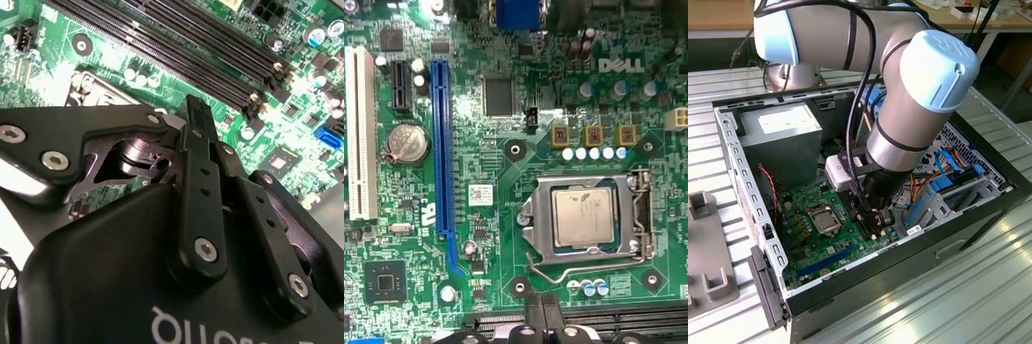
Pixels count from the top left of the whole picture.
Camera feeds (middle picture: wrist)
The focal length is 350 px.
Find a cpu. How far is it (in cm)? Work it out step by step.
Position in the image: (584, 215)
Opposite edges: (581, 186), (585, 246)
Size in the image = √((585 - 581)² + (246 - 186)²) = 60 px
Real size ≈ 3.3 cm
Depth = focal length · real size / size in the image = 350 · 3.3 / 60 = 19.2 cm
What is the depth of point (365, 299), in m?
0.187
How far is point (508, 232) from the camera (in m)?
0.193
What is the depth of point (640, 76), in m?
0.199
